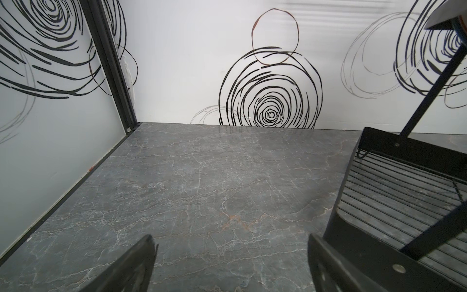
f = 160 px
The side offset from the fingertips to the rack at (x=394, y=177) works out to 31.0 centimetres right.
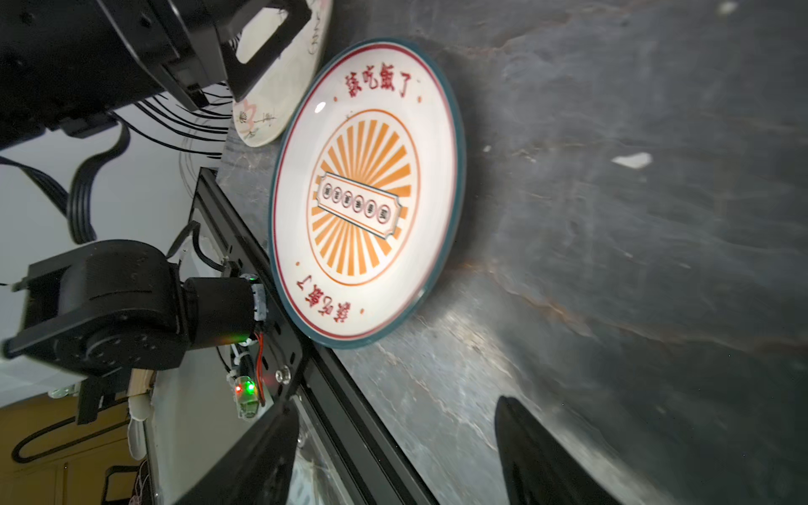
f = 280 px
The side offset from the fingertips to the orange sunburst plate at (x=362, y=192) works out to 2.7 centimetres left.
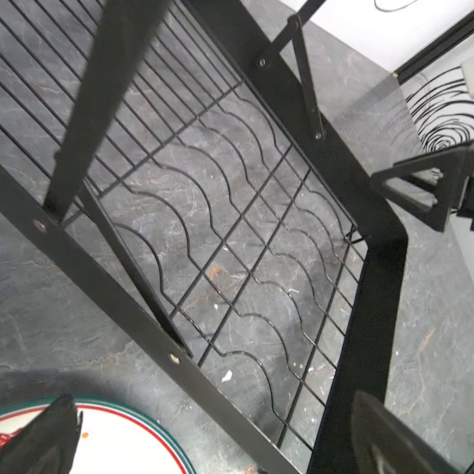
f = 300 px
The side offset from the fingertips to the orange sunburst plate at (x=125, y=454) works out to 5.4 centimetres left.
